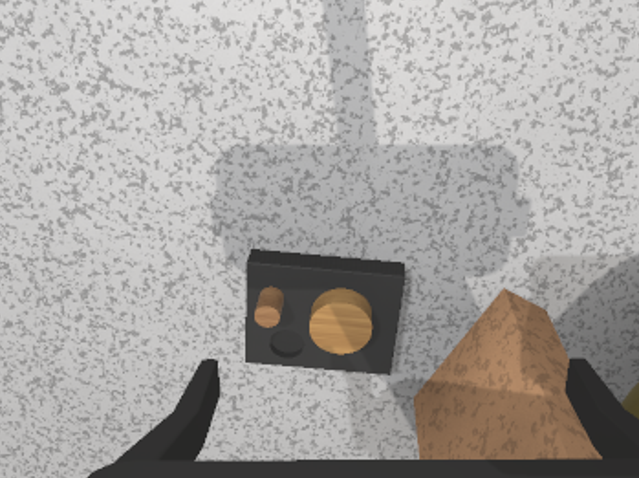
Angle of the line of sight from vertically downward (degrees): 29 degrees
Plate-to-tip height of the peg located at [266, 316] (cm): 1.4 cm
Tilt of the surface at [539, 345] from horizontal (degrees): 90 degrees
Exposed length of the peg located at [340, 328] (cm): 1.0 cm
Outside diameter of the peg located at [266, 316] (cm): 1.0 cm
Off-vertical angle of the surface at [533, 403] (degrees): 0 degrees
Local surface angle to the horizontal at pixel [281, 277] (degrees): 1 degree
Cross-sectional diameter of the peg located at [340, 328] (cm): 2.6 cm
